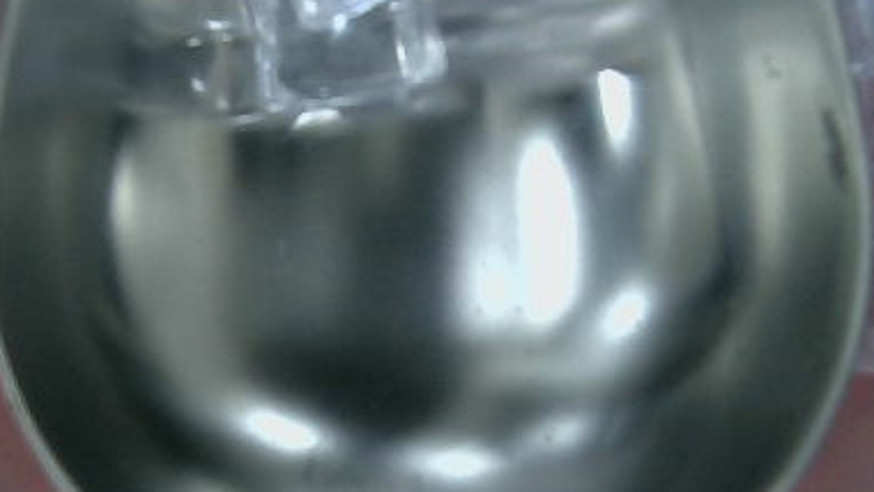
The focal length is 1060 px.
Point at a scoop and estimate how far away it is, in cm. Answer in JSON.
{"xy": [428, 385], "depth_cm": 11.9}
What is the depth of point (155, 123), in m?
0.128
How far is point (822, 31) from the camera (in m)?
0.117
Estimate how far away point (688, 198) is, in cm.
12.0
